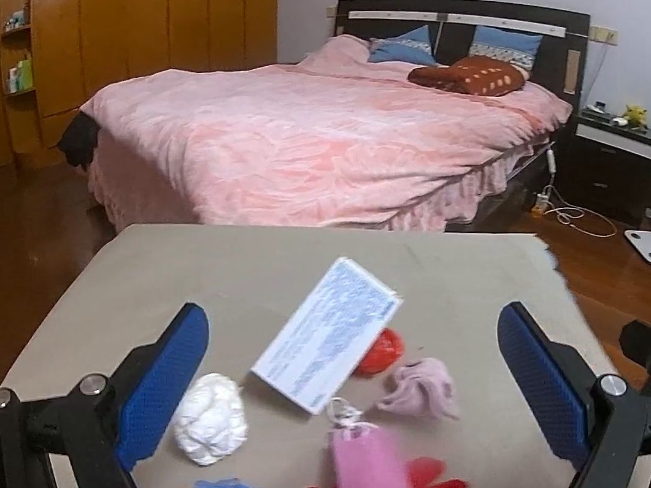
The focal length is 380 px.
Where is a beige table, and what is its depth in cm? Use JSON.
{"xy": [443, 270], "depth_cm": 41.2}
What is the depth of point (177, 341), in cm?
9.3
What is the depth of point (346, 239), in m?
0.47
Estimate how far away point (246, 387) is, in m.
0.26
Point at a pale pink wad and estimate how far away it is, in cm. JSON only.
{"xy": [422, 387], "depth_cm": 23.1}
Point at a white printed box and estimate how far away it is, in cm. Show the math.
Position in the image: (327, 342)
Opposite edges: (295, 311), (360, 360)
Size in pixels = √((360 - 295)² + (360 - 311)²) = 81 px
Physical size ≈ 5.5 cm
Depth = focal length · physical size / size in pixels = 380 · 5.5 / 81 = 25.8 cm
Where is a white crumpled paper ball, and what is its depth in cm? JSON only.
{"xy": [211, 420], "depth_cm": 19.4}
